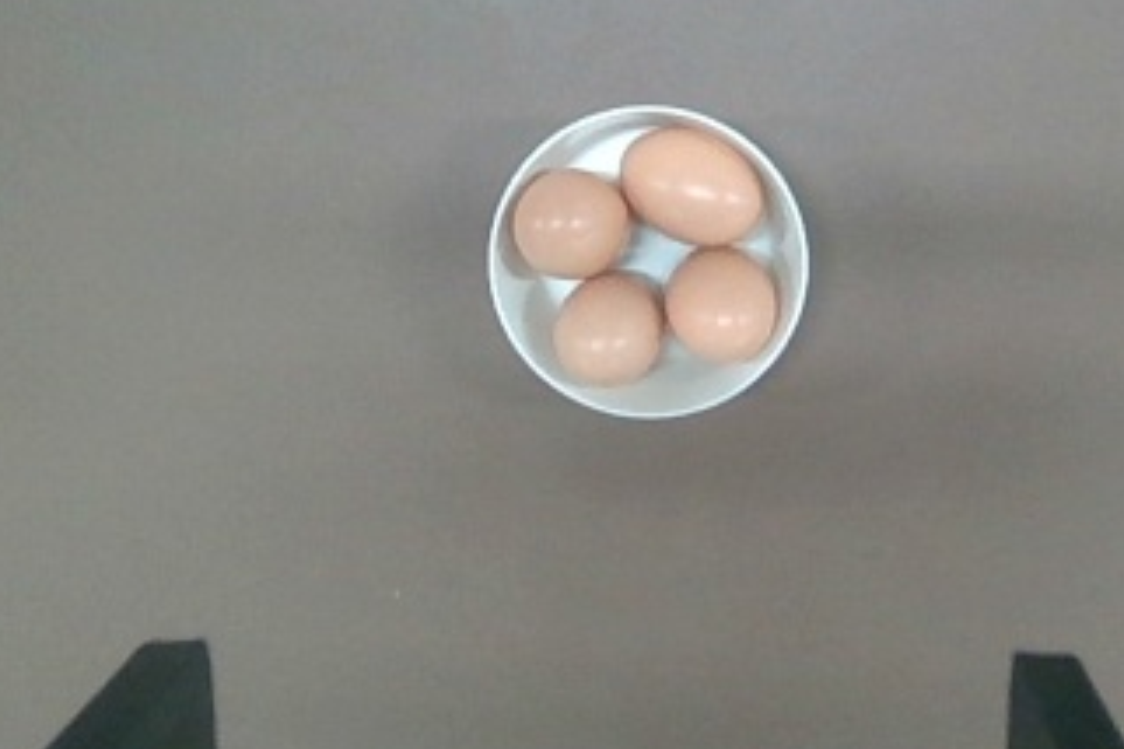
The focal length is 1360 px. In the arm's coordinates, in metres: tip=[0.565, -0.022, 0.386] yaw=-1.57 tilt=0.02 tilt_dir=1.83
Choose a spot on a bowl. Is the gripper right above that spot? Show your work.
Bowl: pixel (684, 386)
Going straight down, the gripper lands at: (692, 237)
Offset right in the picture ~ -0.004 m
Offset up in the picture ~ -0.057 m
Picture right, in the arm's axes = (cos(yaw), sin(yaw)) = (cos(-1.57), sin(-1.57)) = (0.001, -1.000)
Picture up, in the arm's axes = (-sin(yaw), cos(yaw)) = (1.000, 0.001)
Move = offset right * picture right + offset up * picture up = -0.004 * (0.001, -1.000) + (-0.057) * (1.000, 0.001) = (-0.057, 0.004) m
Target = tip + move = (0.565, -0.022) + (-0.057, 0.004) = (0.508, -0.018) m
Length of the move = sqrt((-0.057)**2 + 0.004**2) = 0.057 m
Lined up (within 0.02 m)? 0.057 >= 0.02, so no
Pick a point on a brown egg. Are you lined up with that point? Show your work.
Brown egg: pixel (723, 306)
Going straight down, the gripper lands at: (692, 237)
Offset right in the picture ~ 0.011 m
Offset up in the picture ~ -0.024 m
Picture right, in the arm's axes = (cos(yaw), sin(yaw)) = (cos(-1.57), sin(-1.57)) = (0.001, -1.000)
Picture up, in the arm's axes = (-sin(yaw), cos(yaw)) = (1.000, 0.001)
Move = offset right * picture right + offset up * picture up = 0.011 * (0.001, -1.000) + (-0.024) * (1.000, 0.001) = (-0.024, -0.011) m
Target = tip + move = (0.565, -0.022) + (-0.024, -0.011) = (0.541, -0.033) m
Length of the move = sqrt((-0.024)**2 + (-0.011)**2) = 0.026 m
Lined up (within 0.02 m)? 0.026 >= 0.02, so no
